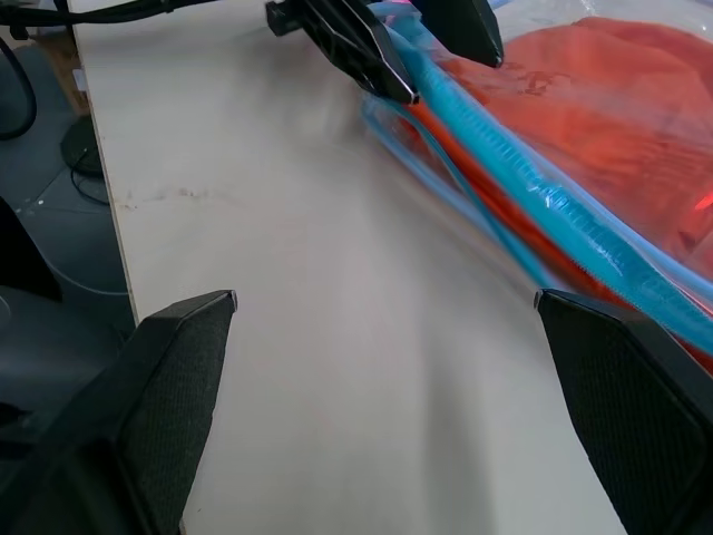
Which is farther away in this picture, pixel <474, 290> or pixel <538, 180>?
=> pixel <474, 290>
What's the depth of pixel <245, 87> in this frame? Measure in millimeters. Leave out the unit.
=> 257
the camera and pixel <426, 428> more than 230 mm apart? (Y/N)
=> N
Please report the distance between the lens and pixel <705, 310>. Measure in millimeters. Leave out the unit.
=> 124
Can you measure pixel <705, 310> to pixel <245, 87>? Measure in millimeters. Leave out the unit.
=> 241
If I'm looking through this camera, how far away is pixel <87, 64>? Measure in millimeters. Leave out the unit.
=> 267
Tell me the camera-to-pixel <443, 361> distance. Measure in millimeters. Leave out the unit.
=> 167
